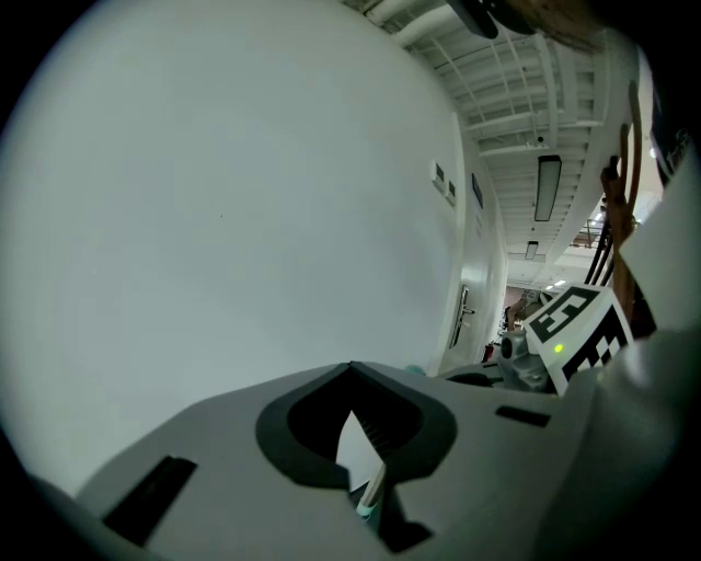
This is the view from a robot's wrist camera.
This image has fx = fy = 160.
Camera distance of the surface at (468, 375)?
12.5 cm
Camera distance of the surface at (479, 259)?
92.9 cm
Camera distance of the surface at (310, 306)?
25.3 cm
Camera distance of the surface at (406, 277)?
41.2 cm
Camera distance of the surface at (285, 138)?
19.1 cm
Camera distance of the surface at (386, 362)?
39.7 cm
